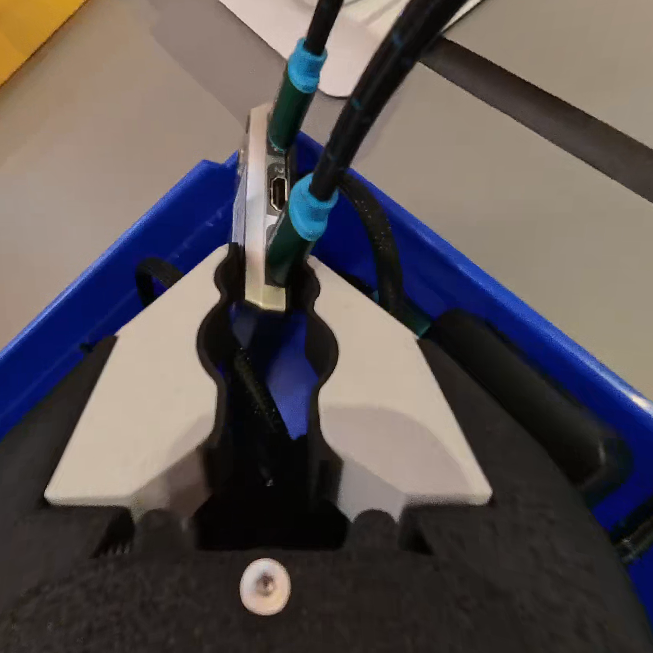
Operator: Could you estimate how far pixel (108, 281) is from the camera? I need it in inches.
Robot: 7.2 in
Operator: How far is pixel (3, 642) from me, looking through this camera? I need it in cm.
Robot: 4.3 cm
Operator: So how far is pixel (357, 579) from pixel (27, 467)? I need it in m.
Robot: 0.053 m
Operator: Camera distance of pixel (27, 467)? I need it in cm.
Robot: 6.3 cm
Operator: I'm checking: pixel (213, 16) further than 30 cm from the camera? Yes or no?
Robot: yes
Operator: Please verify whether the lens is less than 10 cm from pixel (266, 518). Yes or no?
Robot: no
